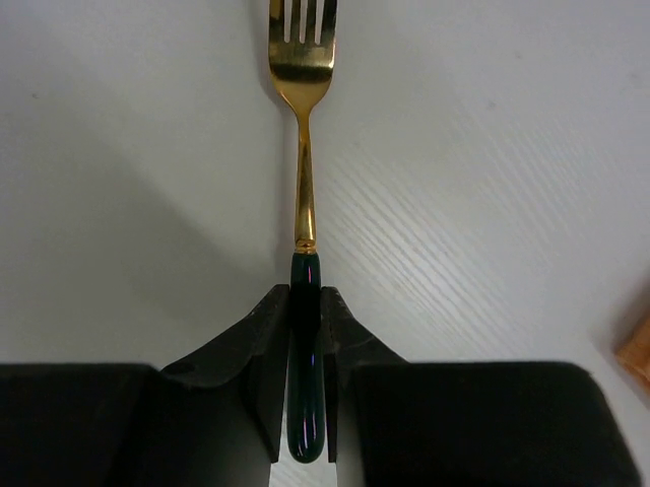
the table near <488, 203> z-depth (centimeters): 17.5
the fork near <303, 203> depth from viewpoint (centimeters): 14.4
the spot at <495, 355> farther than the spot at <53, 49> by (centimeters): 5.4
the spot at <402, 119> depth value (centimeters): 16.2
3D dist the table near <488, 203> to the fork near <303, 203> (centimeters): 8.6
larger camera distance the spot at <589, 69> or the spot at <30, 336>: spot at <589, 69>
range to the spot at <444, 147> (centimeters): 16.7
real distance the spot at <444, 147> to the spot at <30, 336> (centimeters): 17.5
